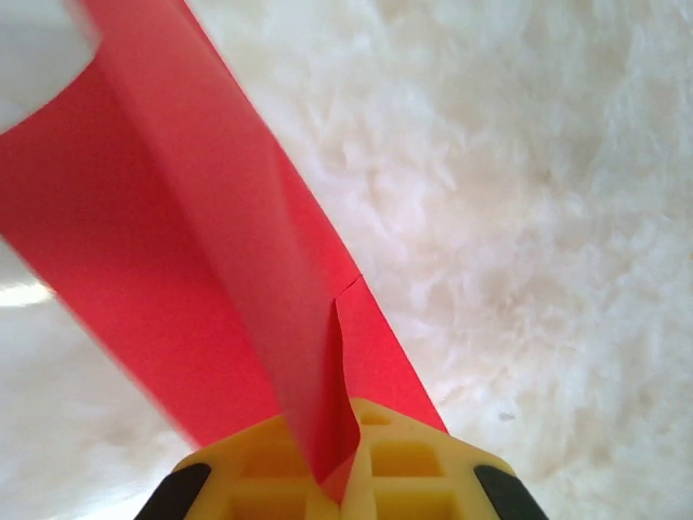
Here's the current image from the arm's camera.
the camera and the red paper at (164, 239) more than 7 cm apart? Answer: Yep
the camera and the spot at (552, 62) more than 50 cm apart? Answer: Nope
the camera and the spot at (670, 129) more than 20 cm apart? Answer: Yep
the camera and the spot at (368, 384) more than 10 cm apart? Answer: Yep
the camera and the spot at (532, 451) more than 15 cm apart? Answer: Yep
